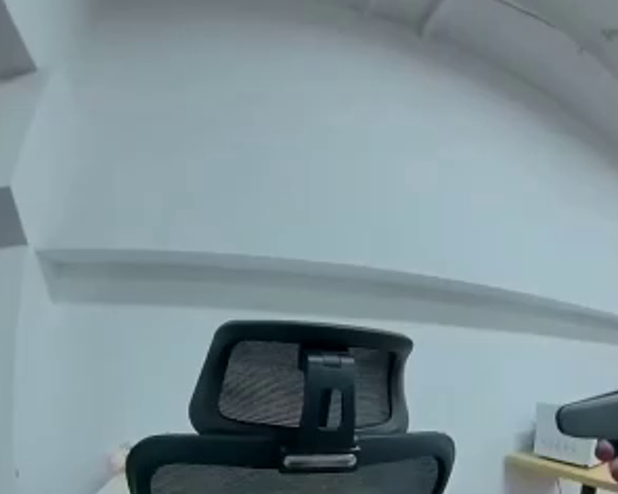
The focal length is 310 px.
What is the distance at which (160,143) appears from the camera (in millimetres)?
1122

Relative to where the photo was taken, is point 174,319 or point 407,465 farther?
point 174,319

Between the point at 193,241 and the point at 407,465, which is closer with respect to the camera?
the point at 407,465

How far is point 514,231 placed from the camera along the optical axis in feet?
4.75

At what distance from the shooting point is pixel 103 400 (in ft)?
2.80

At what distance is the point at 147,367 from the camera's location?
93.8 centimetres

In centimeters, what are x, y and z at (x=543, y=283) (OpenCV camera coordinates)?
(114.8, 10.7, 140.2)

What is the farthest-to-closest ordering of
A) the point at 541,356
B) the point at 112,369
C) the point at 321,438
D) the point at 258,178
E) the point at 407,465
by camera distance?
1. the point at 541,356
2. the point at 258,178
3. the point at 112,369
4. the point at 407,465
5. the point at 321,438

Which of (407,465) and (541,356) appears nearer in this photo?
(407,465)

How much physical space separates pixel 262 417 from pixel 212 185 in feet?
2.97

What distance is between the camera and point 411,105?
60.56 inches

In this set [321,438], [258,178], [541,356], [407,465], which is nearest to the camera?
[321,438]

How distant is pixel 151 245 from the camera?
0.97 metres

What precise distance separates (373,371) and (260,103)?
3.875 feet

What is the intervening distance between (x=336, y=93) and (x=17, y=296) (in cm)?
144.5

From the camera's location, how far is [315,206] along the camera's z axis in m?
1.18

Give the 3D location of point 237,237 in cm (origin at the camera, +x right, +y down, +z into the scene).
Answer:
(-23.2, -3.6, 105.4)

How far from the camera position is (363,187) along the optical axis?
1266mm

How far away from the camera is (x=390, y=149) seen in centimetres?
138.4

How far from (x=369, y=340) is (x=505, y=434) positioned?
4.575 ft

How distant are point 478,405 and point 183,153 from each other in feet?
5.19

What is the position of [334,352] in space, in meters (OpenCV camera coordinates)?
(0.032, 0.124, 0.363)

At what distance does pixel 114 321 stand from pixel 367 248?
0.94m
